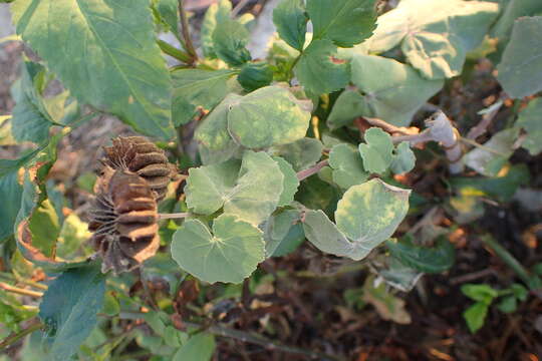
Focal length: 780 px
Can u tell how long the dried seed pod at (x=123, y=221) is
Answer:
2.1 centimeters
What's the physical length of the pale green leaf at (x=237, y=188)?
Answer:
2.1 centimeters
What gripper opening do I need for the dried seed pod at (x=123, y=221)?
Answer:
1.4 centimeters
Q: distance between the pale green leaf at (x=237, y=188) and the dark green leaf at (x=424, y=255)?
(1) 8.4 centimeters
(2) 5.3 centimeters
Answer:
1
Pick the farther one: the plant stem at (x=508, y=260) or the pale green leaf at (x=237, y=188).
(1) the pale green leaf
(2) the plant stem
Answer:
2
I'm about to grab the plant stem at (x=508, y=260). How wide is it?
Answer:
0.3 centimeters
